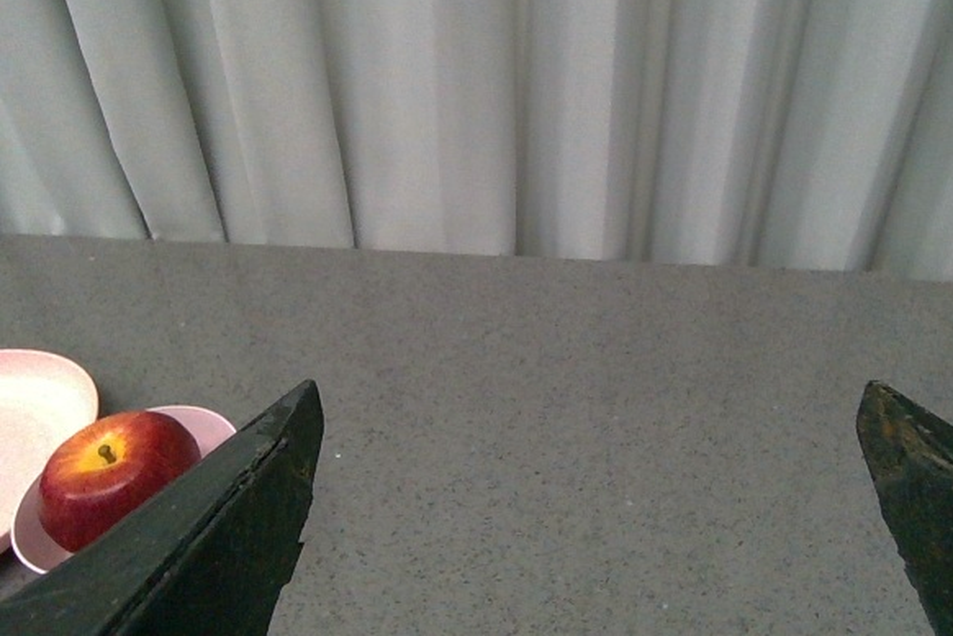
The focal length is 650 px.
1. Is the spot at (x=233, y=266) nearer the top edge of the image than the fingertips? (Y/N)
Y.
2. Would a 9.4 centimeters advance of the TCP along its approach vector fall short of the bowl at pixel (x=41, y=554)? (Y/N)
Y
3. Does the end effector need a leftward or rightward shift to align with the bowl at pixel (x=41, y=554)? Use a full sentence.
To reach the bowl at pixel (x=41, y=554), the hand has to go left.
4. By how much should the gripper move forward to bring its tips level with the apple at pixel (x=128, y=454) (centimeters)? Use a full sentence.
For the fingertips to be even with the apple at pixel (x=128, y=454), the arm must advance 17.5 centimeters.
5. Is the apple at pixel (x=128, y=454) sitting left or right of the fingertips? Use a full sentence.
The apple at pixel (x=128, y=454) is positioned to the gripper's left.
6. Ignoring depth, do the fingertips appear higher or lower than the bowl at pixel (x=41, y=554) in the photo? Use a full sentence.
The fingertips are higher in the photo.
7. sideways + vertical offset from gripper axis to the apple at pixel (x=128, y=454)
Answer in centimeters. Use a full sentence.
The in-plane displacement from the gripper axis to the apple at pixel (x=128, y=454) amounts to 22.6 centimeters to the left and 20.5 centimeters down.
